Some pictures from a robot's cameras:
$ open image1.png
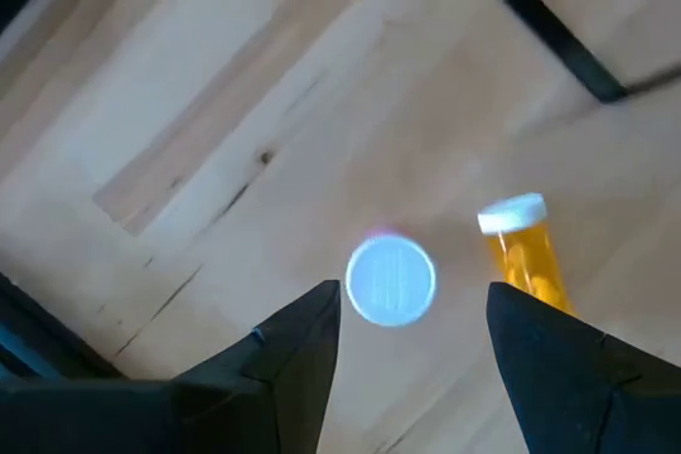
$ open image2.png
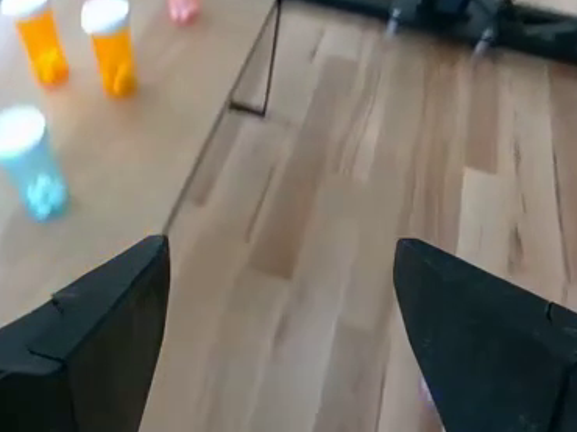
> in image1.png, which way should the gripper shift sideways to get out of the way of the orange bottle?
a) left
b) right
a) left
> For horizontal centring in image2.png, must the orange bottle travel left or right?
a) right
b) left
a) right
